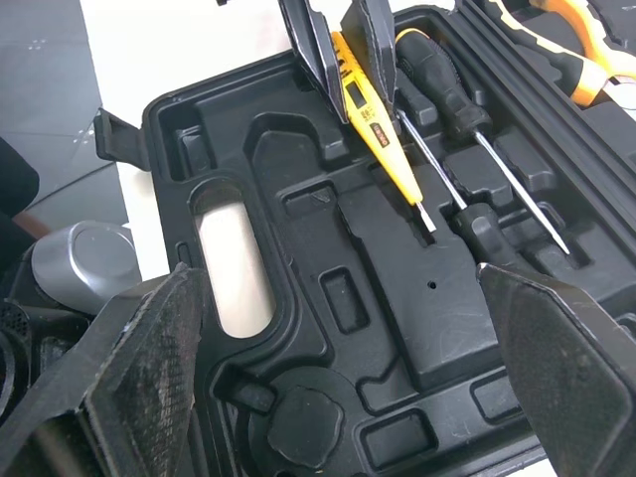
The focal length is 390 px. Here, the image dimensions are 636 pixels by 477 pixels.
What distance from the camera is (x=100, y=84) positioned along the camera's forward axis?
286 millimetres

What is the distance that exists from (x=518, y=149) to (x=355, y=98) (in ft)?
0.272

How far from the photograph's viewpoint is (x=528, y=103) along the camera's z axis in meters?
0.190

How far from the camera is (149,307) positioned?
70mm

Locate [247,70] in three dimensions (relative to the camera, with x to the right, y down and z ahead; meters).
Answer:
(-0.041, -0.099, 0.225)

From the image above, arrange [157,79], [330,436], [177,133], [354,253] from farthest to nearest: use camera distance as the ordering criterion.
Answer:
[157,79] → [177,133] → [354,253] → [330,436]

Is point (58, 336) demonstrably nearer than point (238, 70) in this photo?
No

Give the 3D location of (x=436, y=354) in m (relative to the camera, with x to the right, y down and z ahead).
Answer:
(0.045, 0.044, 0.150)

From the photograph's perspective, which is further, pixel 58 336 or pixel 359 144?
pixel 58 336

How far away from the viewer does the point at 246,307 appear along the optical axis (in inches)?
7.13

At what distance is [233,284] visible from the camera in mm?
189

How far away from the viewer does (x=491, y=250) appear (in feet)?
0.547

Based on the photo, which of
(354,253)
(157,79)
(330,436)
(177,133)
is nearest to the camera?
(330,436)

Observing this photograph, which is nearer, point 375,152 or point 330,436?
point 330,436

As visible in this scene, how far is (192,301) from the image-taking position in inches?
3.55

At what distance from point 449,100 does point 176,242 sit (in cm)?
15.5

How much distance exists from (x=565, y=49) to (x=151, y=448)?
260 mm

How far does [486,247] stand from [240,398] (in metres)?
0.119

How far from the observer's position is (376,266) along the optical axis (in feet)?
0.551

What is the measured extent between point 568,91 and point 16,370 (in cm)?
36.6

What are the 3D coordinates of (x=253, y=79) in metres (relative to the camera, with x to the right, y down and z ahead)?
(-0.038, -0.094, 0.227)

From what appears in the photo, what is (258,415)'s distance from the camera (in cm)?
14.9

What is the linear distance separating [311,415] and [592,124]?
179mm
